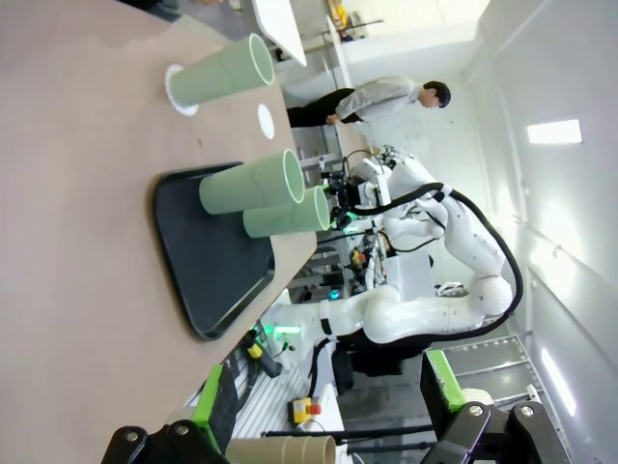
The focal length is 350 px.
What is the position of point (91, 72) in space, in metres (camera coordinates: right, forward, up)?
(-0.276, 0.352, 0.208)

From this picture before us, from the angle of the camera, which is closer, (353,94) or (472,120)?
(353,94)

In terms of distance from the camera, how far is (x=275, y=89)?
3.417 ft

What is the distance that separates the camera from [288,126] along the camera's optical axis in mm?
1096

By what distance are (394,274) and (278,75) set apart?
2.685 meters

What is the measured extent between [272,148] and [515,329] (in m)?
4.336

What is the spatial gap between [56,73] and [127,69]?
138mm

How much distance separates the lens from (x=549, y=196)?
2.927 meters

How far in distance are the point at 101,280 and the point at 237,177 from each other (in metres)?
0.264

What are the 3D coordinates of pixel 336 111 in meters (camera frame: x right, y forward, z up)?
(0.207, 2.493, 0.931)

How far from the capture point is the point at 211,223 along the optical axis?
1.927 ft

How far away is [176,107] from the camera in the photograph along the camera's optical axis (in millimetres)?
530

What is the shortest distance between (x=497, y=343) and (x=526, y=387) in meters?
0.815

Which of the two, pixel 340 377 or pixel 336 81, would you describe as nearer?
pixel 340 377

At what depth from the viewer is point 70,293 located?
0.301 metres

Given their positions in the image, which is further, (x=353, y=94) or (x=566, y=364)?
(x=566, y=364)

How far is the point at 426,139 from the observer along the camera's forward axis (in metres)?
4.920

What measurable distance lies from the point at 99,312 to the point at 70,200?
4.98 inches

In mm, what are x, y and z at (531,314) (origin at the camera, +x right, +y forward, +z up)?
(2700, 3599, -934)

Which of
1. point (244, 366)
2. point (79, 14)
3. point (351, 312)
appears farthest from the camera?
point (351, 312)

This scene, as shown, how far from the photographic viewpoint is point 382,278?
266.2 centimetres

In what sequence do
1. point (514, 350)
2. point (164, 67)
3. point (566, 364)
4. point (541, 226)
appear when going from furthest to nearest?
point (514, 350)
point (541, 226)
point (566, 364)
point (164, 67)

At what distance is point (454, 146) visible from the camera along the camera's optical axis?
4798 mm
